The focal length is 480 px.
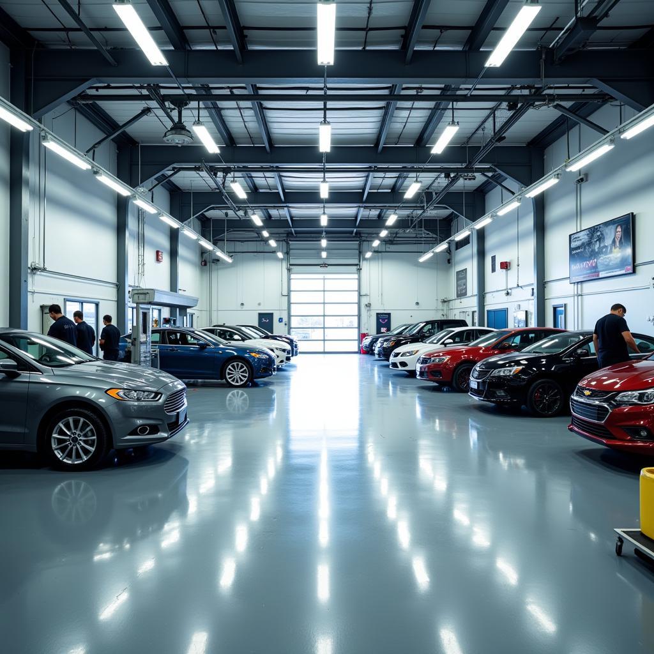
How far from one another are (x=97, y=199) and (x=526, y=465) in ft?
45.4

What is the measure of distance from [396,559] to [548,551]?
94cm

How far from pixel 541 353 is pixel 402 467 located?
4.04 m

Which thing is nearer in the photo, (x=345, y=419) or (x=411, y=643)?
(x=411, y=643)

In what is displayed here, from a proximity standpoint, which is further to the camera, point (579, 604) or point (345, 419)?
point (345, 419)

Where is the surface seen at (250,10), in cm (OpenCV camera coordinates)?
(-135, -558, 855)

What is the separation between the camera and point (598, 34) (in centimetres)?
962

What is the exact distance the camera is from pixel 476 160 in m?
14.5

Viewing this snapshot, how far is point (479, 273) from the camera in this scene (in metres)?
21.6

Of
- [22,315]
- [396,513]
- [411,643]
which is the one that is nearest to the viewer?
[411,643]

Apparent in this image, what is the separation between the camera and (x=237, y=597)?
2426mm

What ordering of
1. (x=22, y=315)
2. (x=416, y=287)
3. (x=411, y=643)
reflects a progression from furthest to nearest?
(x=416, y=287) > (x=22, y=315) > (x=411, y=643)

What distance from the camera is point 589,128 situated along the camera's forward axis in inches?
501

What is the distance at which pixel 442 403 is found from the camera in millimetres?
8805

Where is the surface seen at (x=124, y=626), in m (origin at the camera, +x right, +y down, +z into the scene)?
(-0.92, 1.36, 2.20)

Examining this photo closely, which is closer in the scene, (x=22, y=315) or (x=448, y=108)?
(x=22, y=315)

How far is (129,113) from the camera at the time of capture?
13.2m

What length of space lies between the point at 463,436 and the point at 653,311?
7.26m

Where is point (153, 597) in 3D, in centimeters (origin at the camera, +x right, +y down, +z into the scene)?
(-87, 135, 243)

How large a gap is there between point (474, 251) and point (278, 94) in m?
14.6

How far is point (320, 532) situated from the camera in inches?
127

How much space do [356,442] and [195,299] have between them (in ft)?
53.7

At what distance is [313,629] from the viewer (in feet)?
7.16
